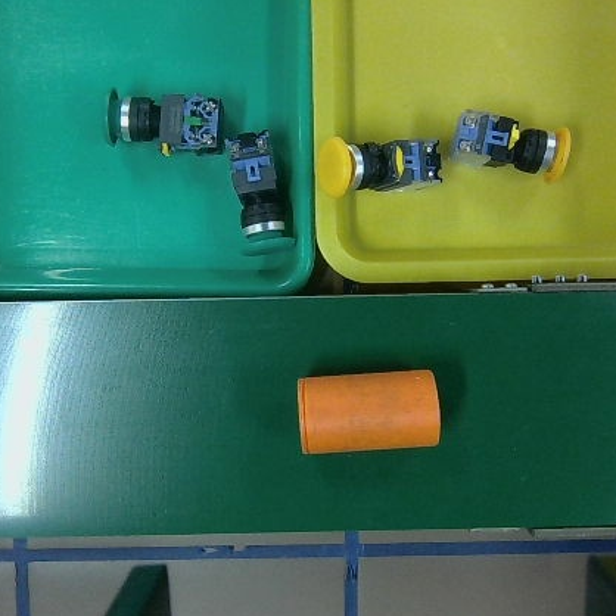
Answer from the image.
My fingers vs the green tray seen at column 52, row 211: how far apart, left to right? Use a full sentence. For the fingers to line up with the green tray seen at column 52, row 211, the hand should shift 0.205 m to the left.
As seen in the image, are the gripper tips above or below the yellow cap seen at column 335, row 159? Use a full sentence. In the image, the gripper tips are below the yellow cap seen at column 335, row 159.
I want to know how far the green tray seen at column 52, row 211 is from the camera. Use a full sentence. The green tray seen at column 52, row 211 lies at roughly 0.486 m from the camera.
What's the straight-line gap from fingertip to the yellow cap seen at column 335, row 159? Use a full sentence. The Euclidean distance from the gripper fingertips to the yellow cap seen at column 335, row 159 is 0.320 m.
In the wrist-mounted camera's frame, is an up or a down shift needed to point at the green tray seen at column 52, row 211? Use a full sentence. To point right at the green tray seen at column 52, row 211, the image-frame shift for the gripper is up.
